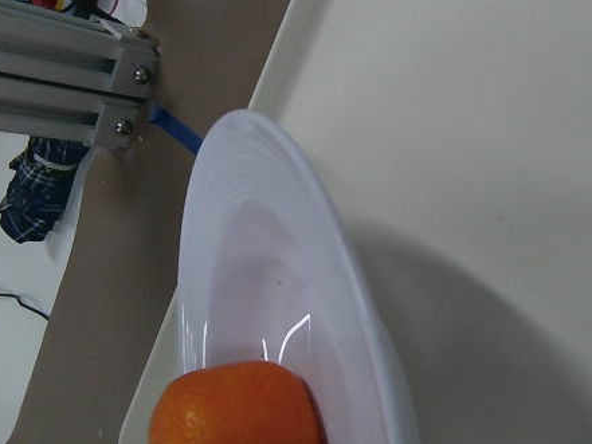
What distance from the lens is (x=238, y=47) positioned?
30.9 centimetres

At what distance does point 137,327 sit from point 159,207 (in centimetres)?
7.4

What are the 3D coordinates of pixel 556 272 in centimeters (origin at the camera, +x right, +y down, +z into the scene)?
(8.4, 1.6, 19.5)

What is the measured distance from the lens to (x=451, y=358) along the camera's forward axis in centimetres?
22.2

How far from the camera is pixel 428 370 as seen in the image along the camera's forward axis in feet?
0.749

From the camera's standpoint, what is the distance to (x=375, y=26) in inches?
9.78

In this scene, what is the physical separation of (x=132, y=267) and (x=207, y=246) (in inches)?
4.95

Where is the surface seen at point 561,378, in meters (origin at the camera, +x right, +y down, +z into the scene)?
(0.085, 0.050, 0.193)

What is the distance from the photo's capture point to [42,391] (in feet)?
1.513

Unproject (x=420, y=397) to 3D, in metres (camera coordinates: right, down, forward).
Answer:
(0.047, 0.066, 0.231)

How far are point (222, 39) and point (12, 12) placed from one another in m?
0.099

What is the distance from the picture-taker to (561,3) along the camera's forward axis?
195 mm

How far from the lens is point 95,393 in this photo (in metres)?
0.406

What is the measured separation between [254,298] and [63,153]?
17.13 inches

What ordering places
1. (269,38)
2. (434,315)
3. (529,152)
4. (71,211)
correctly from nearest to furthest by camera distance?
(529,152)
(434,315)
(269,38)
(71,211)

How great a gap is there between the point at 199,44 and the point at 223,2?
0.089ft

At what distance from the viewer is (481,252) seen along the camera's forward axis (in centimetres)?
21.4

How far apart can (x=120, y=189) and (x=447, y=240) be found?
0.232 m

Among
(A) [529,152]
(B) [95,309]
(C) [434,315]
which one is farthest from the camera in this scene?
(B) [95,309]

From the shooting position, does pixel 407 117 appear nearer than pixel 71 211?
Yes

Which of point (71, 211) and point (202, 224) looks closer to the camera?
point (202, 224)

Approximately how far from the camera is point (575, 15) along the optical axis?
0.192m

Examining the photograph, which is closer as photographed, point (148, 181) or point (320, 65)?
point (320, 65)
